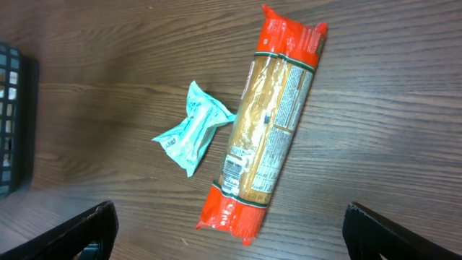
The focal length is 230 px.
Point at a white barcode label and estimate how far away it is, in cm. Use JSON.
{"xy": [233, 167], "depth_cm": 29.3}
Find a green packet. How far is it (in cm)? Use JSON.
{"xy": [185, 141], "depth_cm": 34.5}
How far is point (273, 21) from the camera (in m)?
0.281
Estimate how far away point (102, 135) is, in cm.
46.4
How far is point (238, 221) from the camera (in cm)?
29.0
